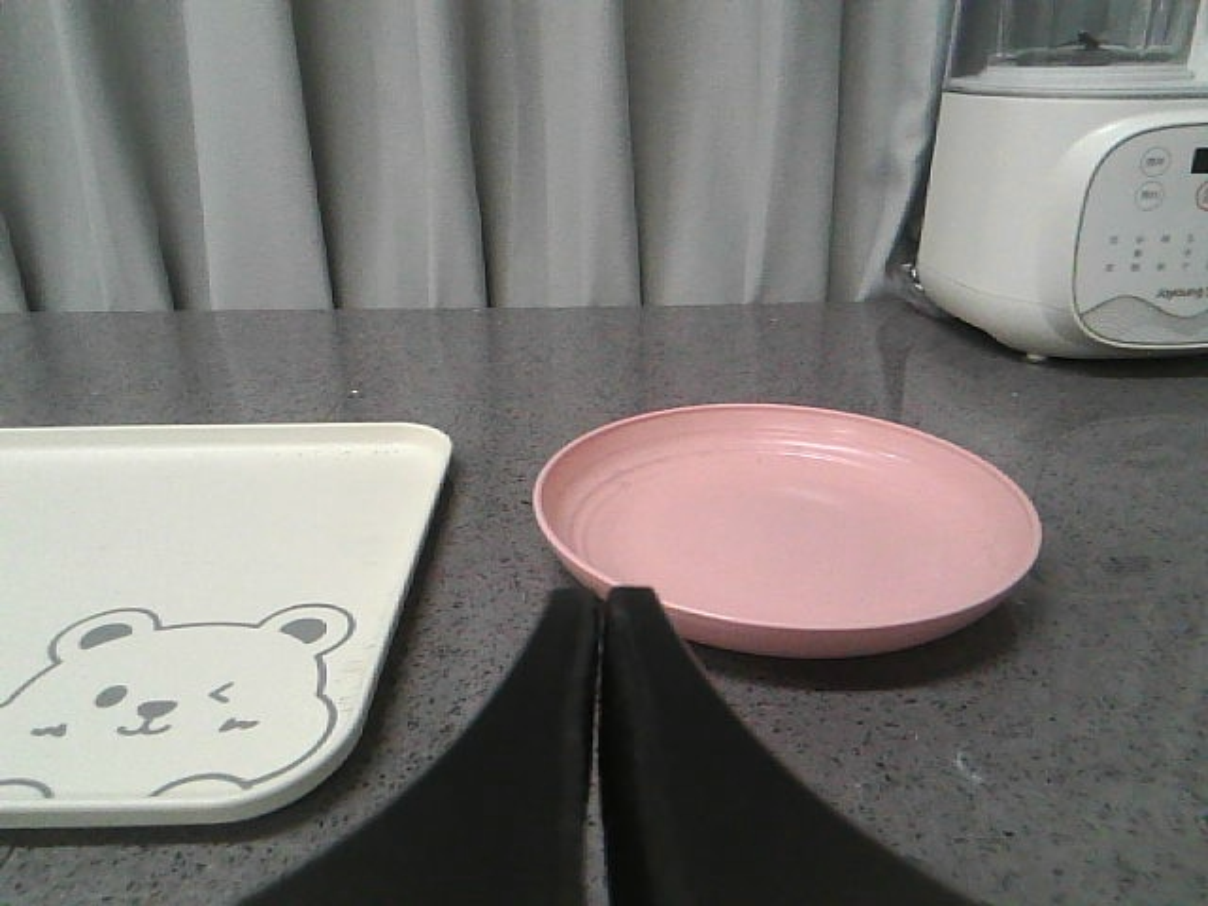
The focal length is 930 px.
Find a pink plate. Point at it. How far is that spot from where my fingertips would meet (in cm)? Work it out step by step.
Where the fingertips would meet: pixel (601, 657), depth ≈ 12.0 cm
Pink plate: pixel (789, 529), depth ≈ 39.5 cm
Forward = object depth - fingertip depth = 39.5 - 12.0 = 27.5 cm
Right of the fingertips ≈ 8.0 cm
Down from the fingertips ≈ 1.5 cm
Straight-line distance = sqrt(forward^2 + right^2 + down^2) = sqrt(27.5^2 + 8.0^2 + 1.5^2) = 28.7 cm
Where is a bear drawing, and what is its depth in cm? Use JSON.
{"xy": [144, 706], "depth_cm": 29.8}
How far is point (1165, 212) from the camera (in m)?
0.54
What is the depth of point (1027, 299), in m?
0.59
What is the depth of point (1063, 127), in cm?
54.7
